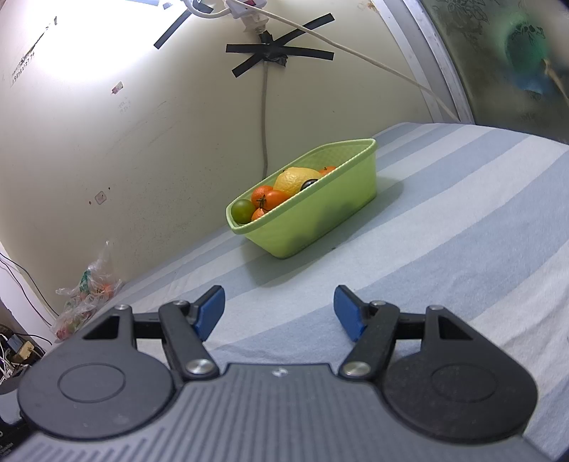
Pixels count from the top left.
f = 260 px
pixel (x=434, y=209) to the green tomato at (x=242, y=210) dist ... 20 centimeters
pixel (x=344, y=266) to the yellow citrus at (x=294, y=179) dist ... 11 centimeters
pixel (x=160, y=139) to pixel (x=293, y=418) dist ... 55 centimeters
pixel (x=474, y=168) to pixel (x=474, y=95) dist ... 33 centimeters
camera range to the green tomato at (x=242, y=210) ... 29 centimeters
